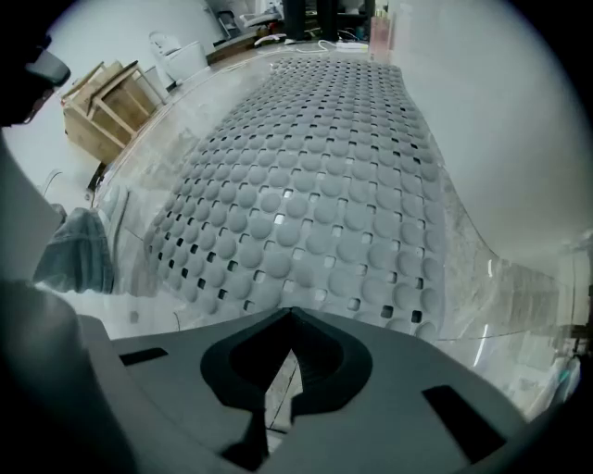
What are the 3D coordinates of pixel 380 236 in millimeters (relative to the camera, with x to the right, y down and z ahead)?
(80, -1, 117)

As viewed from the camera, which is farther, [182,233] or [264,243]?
[182,233]

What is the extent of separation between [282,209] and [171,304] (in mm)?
178

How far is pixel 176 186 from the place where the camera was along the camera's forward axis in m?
0.187

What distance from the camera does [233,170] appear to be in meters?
0.166

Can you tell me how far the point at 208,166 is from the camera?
0.181 m

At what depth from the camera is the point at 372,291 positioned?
106mm

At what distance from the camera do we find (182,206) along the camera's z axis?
0.548 ft

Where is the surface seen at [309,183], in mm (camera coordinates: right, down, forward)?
(18, -57, 142)

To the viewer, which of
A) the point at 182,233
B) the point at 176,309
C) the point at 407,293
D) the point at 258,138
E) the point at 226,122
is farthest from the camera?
the point at 226,122

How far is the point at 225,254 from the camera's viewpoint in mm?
135

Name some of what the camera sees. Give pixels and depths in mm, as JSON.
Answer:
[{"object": "mat", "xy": [315, 186], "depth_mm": 140}]

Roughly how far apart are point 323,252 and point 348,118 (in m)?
0.207

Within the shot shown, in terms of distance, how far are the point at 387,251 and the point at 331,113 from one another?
0.222 metres

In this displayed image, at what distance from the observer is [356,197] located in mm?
130

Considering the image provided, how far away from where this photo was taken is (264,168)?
15.8 centimetres

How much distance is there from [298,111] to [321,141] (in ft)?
0.312

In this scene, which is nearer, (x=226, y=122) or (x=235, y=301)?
(x=235, y=301)
